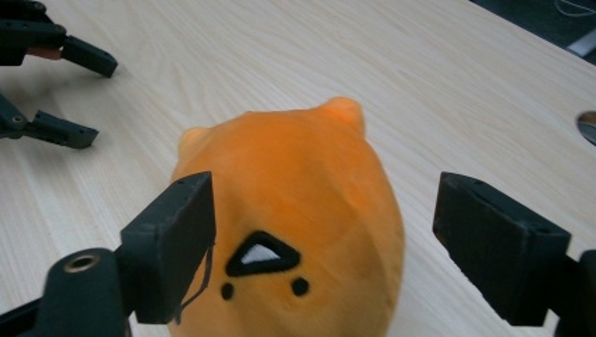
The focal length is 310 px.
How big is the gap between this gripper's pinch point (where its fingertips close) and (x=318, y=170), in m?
0.02

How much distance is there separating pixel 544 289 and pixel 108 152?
281mm

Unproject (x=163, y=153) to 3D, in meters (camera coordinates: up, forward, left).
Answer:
(0.013, 0.250, 0.109)

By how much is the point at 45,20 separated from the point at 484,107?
39.1 cm

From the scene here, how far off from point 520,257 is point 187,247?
0.08 meters

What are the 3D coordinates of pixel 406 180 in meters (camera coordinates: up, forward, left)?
(-0.009, 0.242, -0.088)

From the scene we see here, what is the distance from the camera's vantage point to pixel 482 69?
1.020 ft

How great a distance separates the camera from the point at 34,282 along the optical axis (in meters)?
0.20

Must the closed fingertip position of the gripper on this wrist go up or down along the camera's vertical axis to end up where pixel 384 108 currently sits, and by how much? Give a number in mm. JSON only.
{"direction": "up", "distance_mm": 64}

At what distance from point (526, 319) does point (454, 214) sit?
2.9cm

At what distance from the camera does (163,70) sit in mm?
299

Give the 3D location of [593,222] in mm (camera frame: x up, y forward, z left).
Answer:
(-40, 228, -224)

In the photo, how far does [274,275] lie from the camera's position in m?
0.12

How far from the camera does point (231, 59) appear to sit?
308 millimetres

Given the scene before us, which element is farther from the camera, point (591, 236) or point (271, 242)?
point (591, 236)

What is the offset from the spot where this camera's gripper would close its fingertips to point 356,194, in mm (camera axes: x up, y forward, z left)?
(-2, 13, -15)

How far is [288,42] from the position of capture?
32.4 cm

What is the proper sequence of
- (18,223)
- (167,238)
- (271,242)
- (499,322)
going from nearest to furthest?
1. (167,238)
2. (271,242)
3. (499,322)
4. (18,223)

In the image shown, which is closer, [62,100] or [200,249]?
[200,249]

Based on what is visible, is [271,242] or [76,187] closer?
[271,242]

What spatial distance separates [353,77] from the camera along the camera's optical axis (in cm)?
30.0

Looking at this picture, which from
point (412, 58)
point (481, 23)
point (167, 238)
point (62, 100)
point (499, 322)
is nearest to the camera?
point (167, 238)

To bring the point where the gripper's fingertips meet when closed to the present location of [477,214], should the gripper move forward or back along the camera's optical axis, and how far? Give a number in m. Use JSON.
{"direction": "back", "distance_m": 0.034}

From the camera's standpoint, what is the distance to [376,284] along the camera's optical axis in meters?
0.12

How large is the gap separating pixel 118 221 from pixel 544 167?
339mm

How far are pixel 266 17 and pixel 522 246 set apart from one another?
0.35m

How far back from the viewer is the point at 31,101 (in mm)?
274
